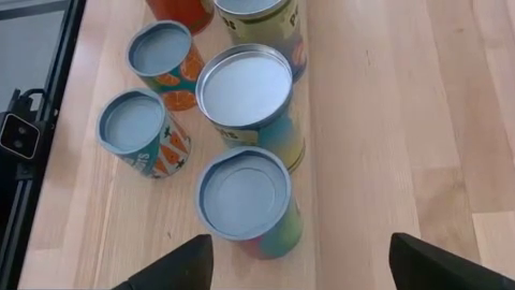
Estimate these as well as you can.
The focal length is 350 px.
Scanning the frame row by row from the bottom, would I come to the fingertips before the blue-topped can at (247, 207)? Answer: yes
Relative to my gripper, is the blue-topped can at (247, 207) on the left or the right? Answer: left
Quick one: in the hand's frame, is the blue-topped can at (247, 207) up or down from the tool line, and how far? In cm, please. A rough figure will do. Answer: down: 3
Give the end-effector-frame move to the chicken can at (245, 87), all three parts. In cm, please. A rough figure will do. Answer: left: 3; up: 4; forward: 16
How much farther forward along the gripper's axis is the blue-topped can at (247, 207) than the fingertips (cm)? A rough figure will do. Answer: 11
